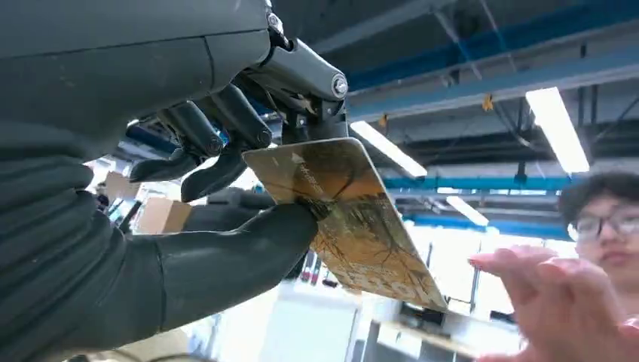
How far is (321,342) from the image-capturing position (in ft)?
1.710

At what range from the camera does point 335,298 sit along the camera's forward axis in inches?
20.93

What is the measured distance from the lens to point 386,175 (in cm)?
422.6

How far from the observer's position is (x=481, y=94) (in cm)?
206.5

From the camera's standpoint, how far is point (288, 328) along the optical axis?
0.484 meters

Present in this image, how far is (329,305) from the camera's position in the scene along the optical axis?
0.526 metres
